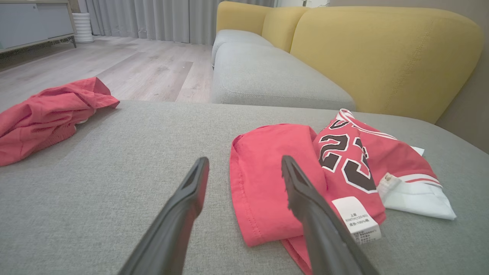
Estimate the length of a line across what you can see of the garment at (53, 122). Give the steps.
Physical size ≈ 7.4 cm
Endpoints: (39, 92), (62, 140)
Size in pixels = sqrt((62 - 39)^2 + (140 - 92)^2) = 53 px
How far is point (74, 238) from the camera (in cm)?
16.9
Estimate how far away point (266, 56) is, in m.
1.057
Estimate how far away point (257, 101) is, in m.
0.668
